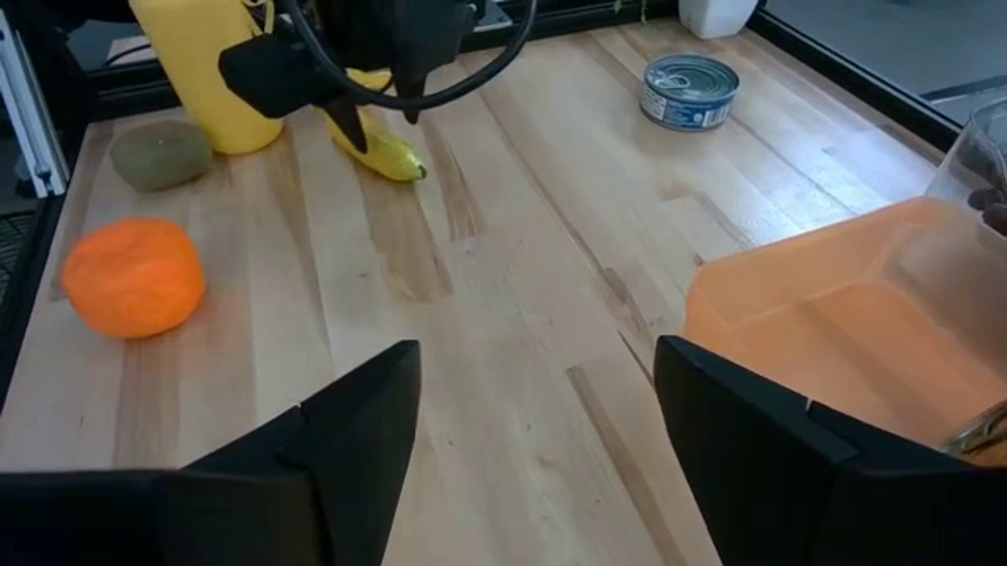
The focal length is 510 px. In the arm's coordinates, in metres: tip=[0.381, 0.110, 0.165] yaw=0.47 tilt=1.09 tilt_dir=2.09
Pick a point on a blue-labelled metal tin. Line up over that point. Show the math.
Blue-labelled metal tin: pixel (689, 84)
Spot straight below the gripper: (551, 564)
Gap right in the picture ≈ 0.149 m
Gap up in the picture ≈ 0.386 m
Picture right, in the arm's axes = (cos(yaw), sin(yaw)) = (cos(0.47), sin(0.47)) = (0.892, 0.453)
Picture up, in the arm's axes = (-sin(yaw), cos(yaw)) = (-0.453, 0.892)
Move = gap right * picture right + gap up * picture up = 0.149 * (0.892, 0.453) + 0.386 * (-0.453, 0.892) = (-0.042, 0.412) m
New position = tip + move = (0.381, 0.110) + (-0.042, 0.412) = (0.339, 0.522) m
Length of the move = sqrt((-0.042)^2 + 0.412^2) = 0.414 m
Lined up already (within 0.02 m)? 0.414 >= 0.02, so no
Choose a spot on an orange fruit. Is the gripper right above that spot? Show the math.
Orange fruit: pixel (134, 285)
Spot straight below the gripper: (551, 564)
Gap right in the picture ≈ -0.232 m
Gap up in the picture ≈ 0.131 m
Picture right, in the arm's axes = (cos(yaw), sin(yaw)) = (cos(0.47), sin(0.47)) = (0.892, 0.453)
Picture up, in the arm's axes = (-sin(yaw), cos(yaw)) = (-0.453, 0.892)
Move = gap right * picture right + gap up * picture up = -0.232 * (0.892, 0.453) + 0.131 * (-0.453, 0.892) = (-0.266, 0.012) m
New position = tip + move = (0.381, 0.110) + (-0.266, 0.012) = (0.115, 0.122) m
Length of the move = sqrt((-0.266)^2 + 0.012^2) = 0.266 m
Lined up (within 0.02 m)? 0.266 >= 0.02, so no
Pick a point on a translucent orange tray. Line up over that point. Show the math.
Translucent orange tray: pixel (855, 308)
Spot straight below the gripper: (551, 564)
Gap right in the picture ≈ 0.208 m
Gap up in the picture ≈ 0.150 m
Picture right, in the arm's axes = (cos(yaw), sin(yaw)) = (cos(0.47), sin(0.47)) = (0.892, 0.453)
Picture up, in the arm's axes = (-sin(yaw), cos(yaw)) = (-0.453, 0.892)
Move = gap right * picture right + gap up * picture up = 0.208 * (0.892, 0.453) + 0.150 * (-0.453, 0.892) = (0.118, 0.228) m
New position = tip + move = (0.381, 0.110) + (0.118, 0.228) = (0.499, 0.338) m
Length of the move = sqrt(0.118^2 + 0.228^2) = 0.257 m
Lined up already (within 0.02 m)? 0.257 >= 0.02, so no
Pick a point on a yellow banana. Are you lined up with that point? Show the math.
Yellow banana: pixel (389, 158)
Spot straight below the gripper: (551, 564)
Gap right in the picture ≈ -0.114 m
Gap up in the picture ≈ 0.289 m
Picture right, in the arm's axes = (cos(yaw), sin(yaw)) = (cos(0.47), sin(0.47)) = (0.892, 0.453)
Picture up, in the arm's axes = (-sin(yaw), cos(yaw)) = (-0.453, 0.892)
Move = gap right * picture right + gap up * picture up = -0.114 * (0.892, 0.453) + 0.289 * (-0.453, 0.892) = (-0.233, 0.206) m
New position = tip + move = (0.381, 0.110) + (-0.233, 0.206) = (0.148, 0.316) m
Length of the move = sqrt((-0.233)^2 + 0.206^2) = 0.311 m
Lined up (within 0.02 m)? 0.311 >= 0.02, so no
